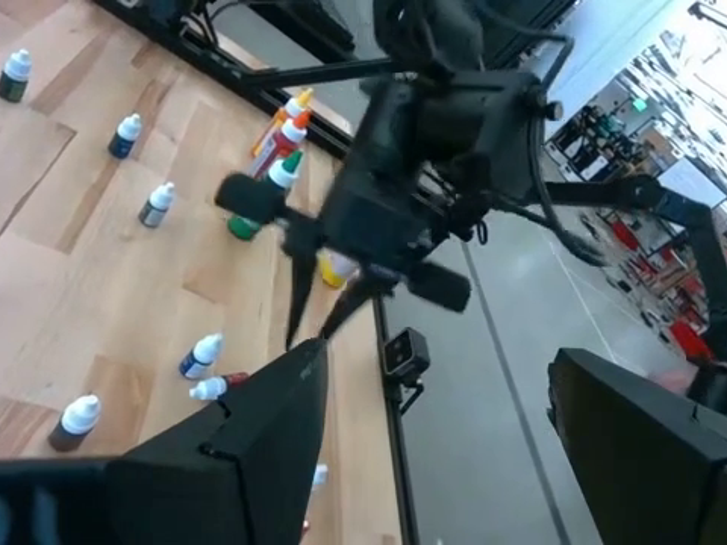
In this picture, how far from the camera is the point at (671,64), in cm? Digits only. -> 420.9
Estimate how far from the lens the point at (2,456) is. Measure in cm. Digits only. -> 28.2
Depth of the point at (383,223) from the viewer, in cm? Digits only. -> 28.1
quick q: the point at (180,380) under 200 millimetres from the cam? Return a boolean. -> False
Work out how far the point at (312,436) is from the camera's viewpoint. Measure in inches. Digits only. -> 3.5
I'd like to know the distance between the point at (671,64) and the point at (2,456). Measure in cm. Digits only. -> 531.2
